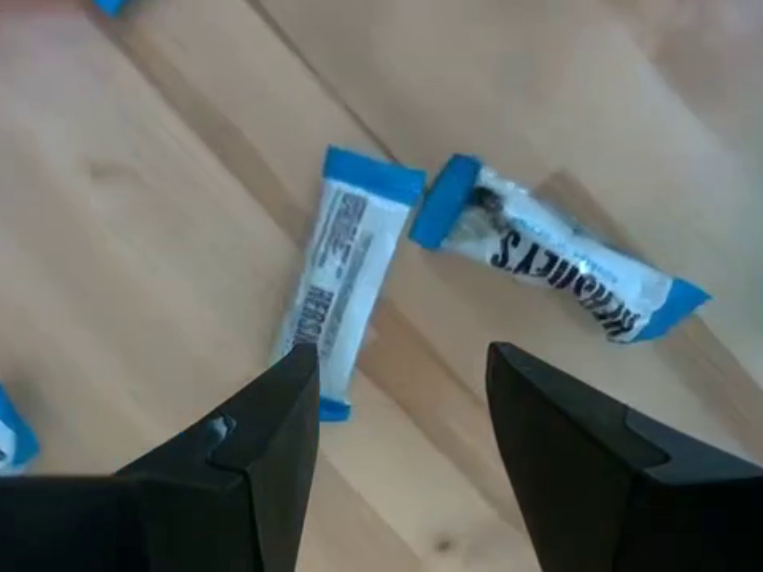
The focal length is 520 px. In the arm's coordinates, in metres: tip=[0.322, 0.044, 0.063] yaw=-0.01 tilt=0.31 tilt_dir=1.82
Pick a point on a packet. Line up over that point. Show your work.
Packet: at (482, 220)
Spot straight below the gripper: (416, 324)
Offset right in the picture ≈ 0.022 m
Offset up in the picture ≈ 0.036 m
Picture right, in the arm's axes = (cos(yaw), sin(yaw)) = (cos(-0.01), sin(-0.01)) = (1.000, -0.010)
Picture up, in the arm's axes = (-sin(yaw), cos(yaw)) = (0.010, 1.000)
Move = offset right × picture right + offset up × picture up = 0.022 × (1.000, -0.010) + 0.036 × (0.010, 1.000) = (0.022, 0.036) m
Target = tip + move = (0.322, 0.044) + (0.022, 0.036) = (0.344, 0.080) m
Length of the move = √(0.022² + 0.036²) = 0.042 m
Already lined up (within 0.02 m)? 0.042 ≥ 0.02, so no
